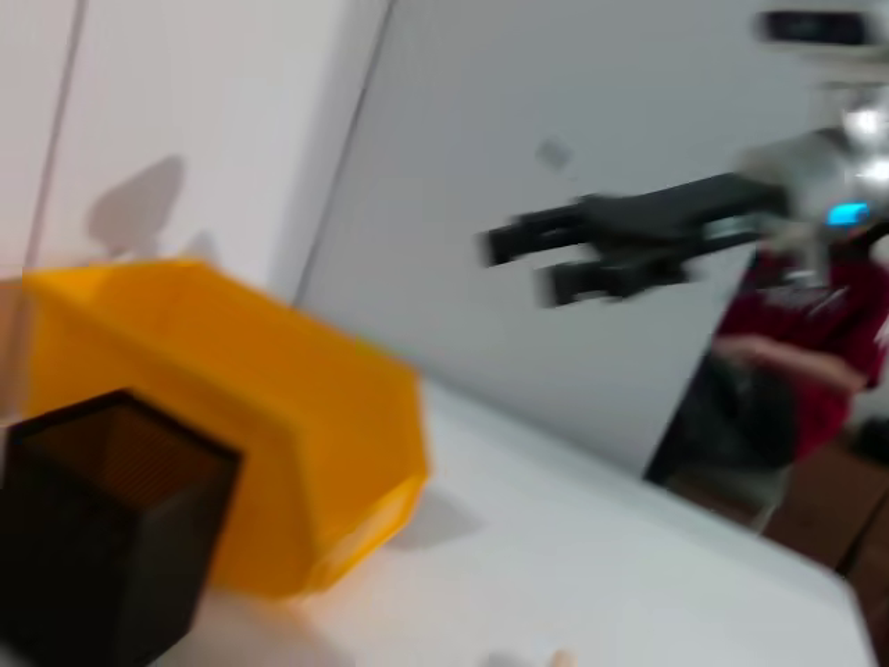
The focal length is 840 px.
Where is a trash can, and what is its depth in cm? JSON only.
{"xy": [320, 410], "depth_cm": 53.7}
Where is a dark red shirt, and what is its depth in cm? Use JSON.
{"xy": [838, 320], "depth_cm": 195.9}
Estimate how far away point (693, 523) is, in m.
0.747
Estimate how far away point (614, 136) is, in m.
0.757
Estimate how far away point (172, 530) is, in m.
0.348
